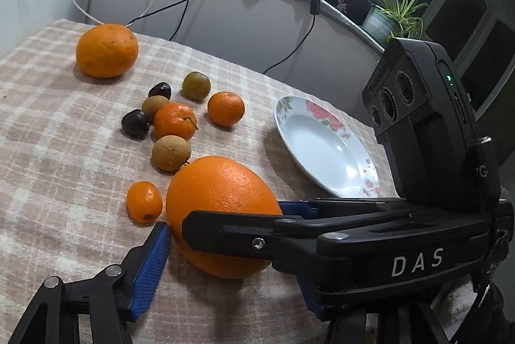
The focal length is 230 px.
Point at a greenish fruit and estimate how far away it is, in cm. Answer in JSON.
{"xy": [196, 85], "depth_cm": 23.8}
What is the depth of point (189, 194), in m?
0.112
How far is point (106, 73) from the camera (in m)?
0.199
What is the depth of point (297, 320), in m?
0.136
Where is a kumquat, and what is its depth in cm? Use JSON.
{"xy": [144, 200], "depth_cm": 13.4}
